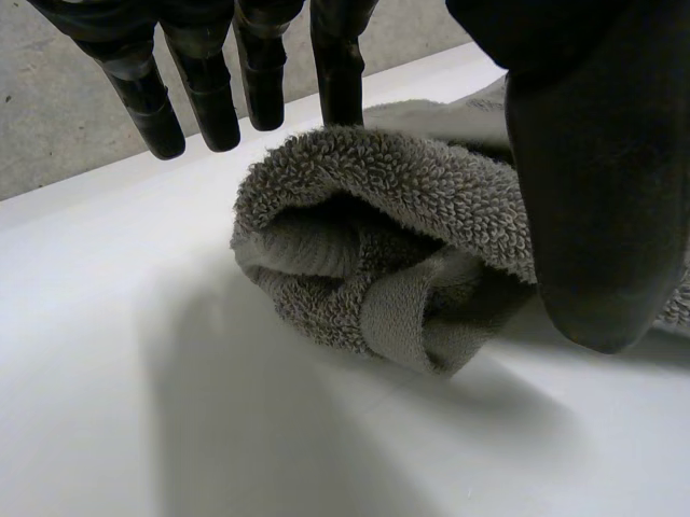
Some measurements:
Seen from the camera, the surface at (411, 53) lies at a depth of 719 mm.
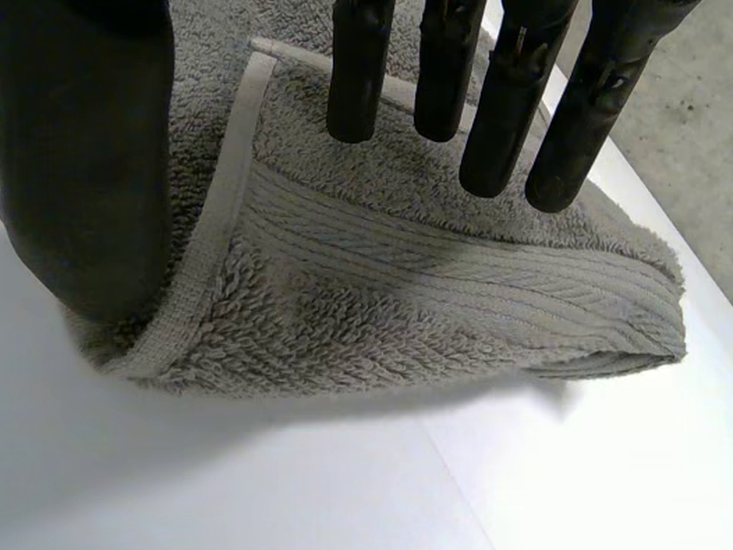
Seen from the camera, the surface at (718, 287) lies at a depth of 581 mm.
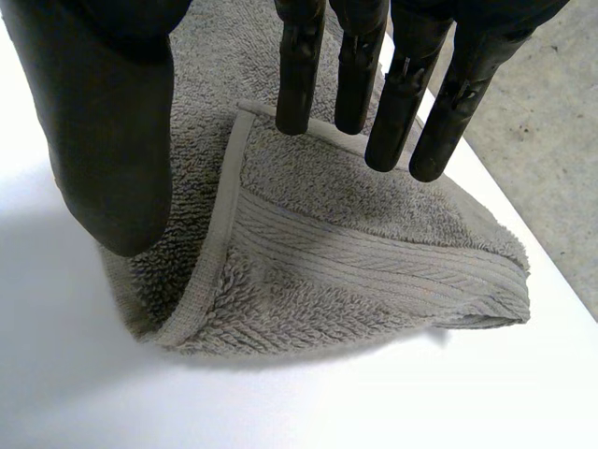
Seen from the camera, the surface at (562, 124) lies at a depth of 533 mm.
